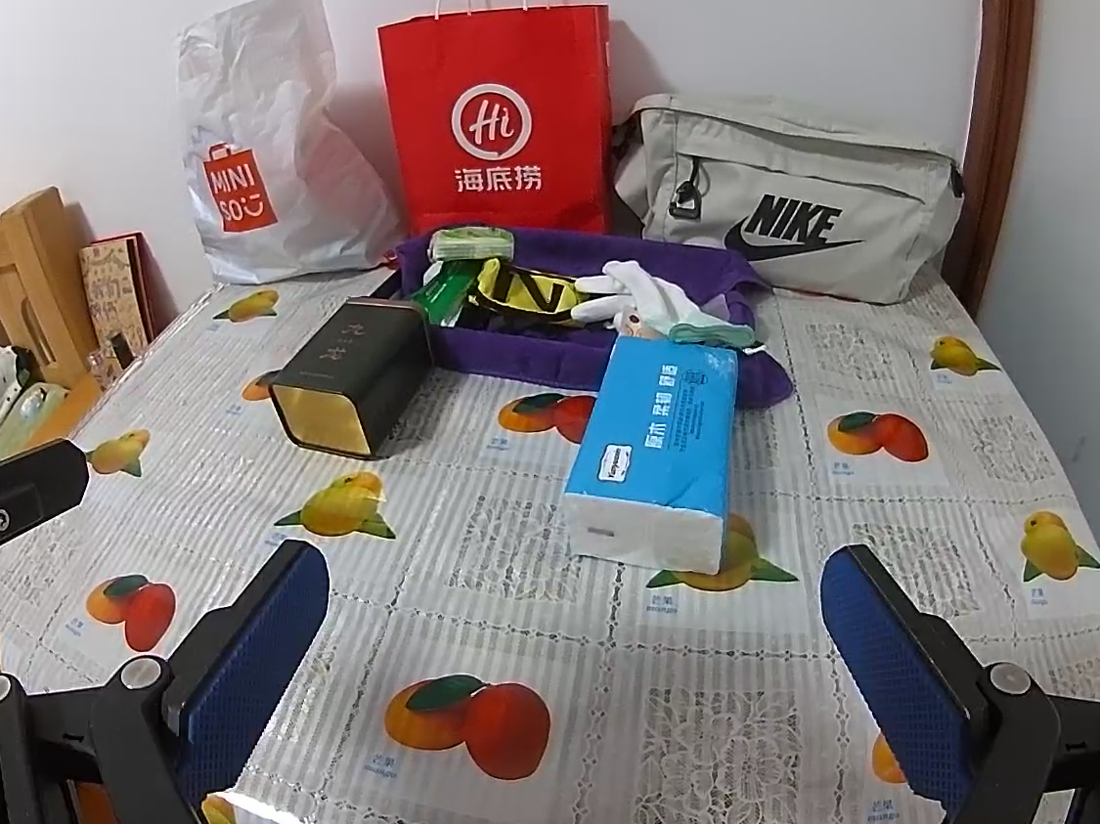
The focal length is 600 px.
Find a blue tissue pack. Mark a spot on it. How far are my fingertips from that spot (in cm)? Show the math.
Where the fingertips would meet: pixel (581, 541), depth ≈ 12.9 cm
Blue tissue pack: pixel (647, 481), depth ≈ 31.7 cm
Ahead = object depth − fingertip depth = 31.7 − 12.9 = 18.8 cm
Right of the fingertips ≈ 3.7 cm
Down from the fingertips ≈ 2.0 cm
Distance = √(ahead² + right² + down²) = √(18.8² + 3.7² + 2.0²) = 19.3 cm
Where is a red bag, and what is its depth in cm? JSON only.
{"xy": [501, 106], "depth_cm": 57.0}
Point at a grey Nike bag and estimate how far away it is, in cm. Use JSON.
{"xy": [826, 207], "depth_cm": 53.8}
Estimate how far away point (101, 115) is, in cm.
68.1
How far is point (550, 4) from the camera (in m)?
0.60
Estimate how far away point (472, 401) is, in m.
0.47
